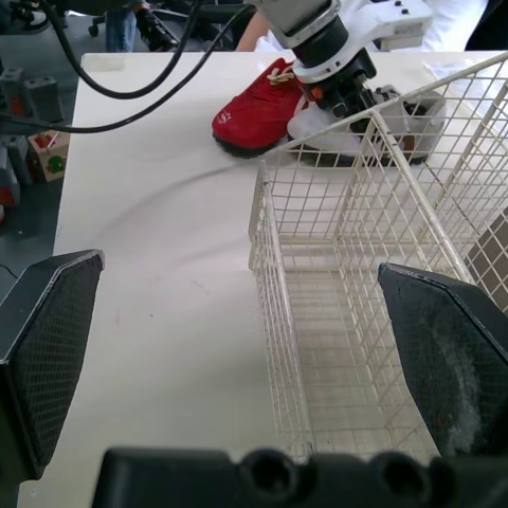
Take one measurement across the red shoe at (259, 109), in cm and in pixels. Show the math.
Actual size ≈ 6.7 cm
Edge pixels: (243, 91), (283, 136)
Size in pixels = sqrt((283 - 243)^2 + (136 - 91)^2) = 60 px
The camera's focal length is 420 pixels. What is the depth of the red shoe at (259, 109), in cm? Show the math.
Distance from the camera = focal length * actual size / size in pixels = 420 * 6.7 / 60 = 46.9 cm
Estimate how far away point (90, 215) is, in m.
0.38
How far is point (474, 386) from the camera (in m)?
0.07
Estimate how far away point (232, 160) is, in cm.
43.2
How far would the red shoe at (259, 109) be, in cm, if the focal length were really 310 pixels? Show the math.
Distance from the camera = focal length * actual size / size in pixels = 310 * 6.7 / 60 = 34.6 cm
